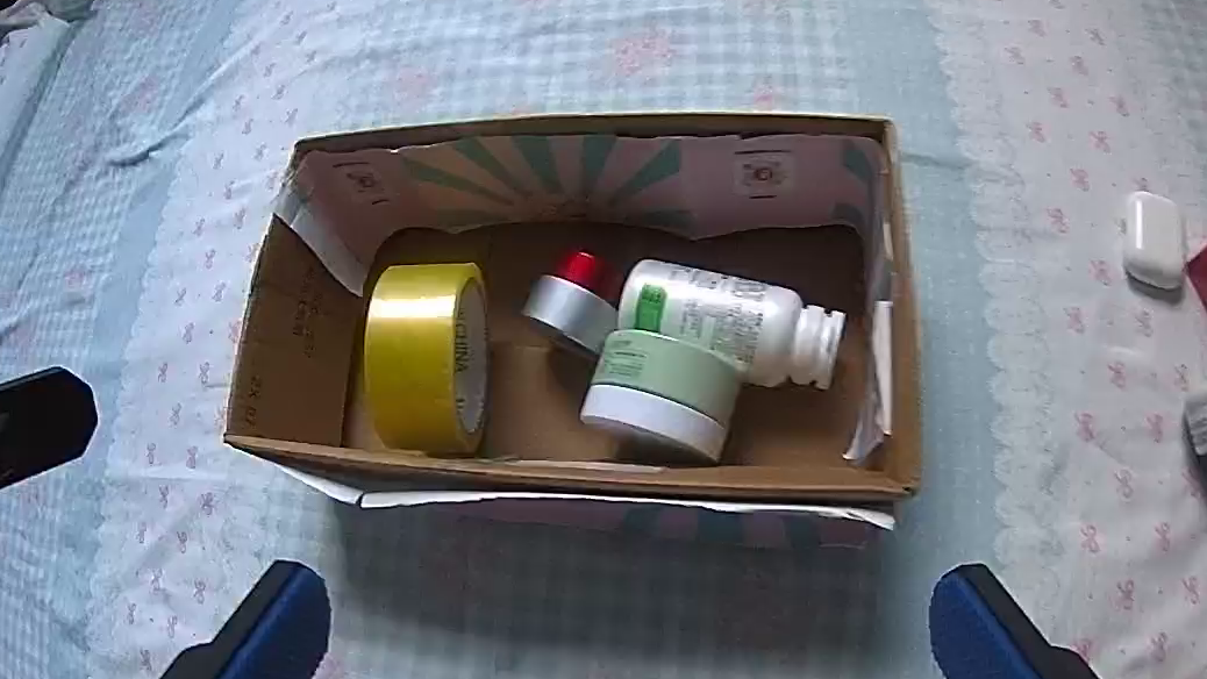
Operator: Which side should I shove the cardboard box at (x=794, y=200) from, left or right, so it slides out of the frame across the closer side edge?
A) right B) left
Robot: B
Operator: Would the right arm have the shorter reach to the cardboard box at (x=794, y=200), if arms stood at the photo's left and right edges?
A) yes B) no
Robot: A
